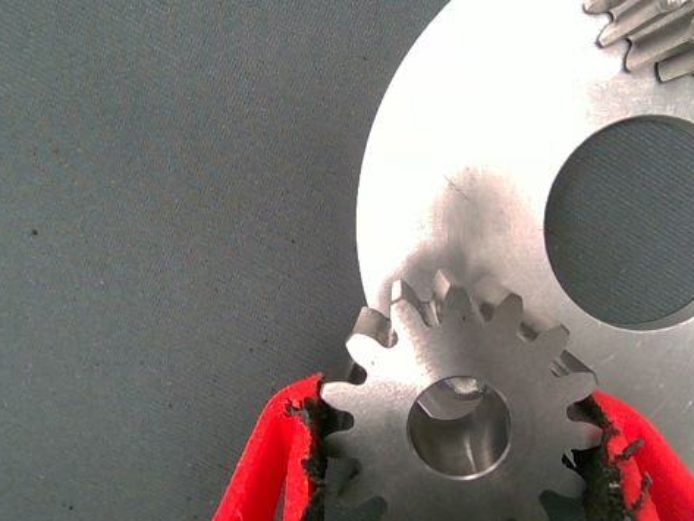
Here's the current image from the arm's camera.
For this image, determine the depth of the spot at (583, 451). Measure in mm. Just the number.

84

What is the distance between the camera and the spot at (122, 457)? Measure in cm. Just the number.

14.9

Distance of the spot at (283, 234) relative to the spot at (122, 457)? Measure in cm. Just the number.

7.0

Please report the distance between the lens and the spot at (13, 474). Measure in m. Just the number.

0.150

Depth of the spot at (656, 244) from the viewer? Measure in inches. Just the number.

5.5

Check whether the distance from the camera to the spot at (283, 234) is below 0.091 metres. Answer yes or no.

no

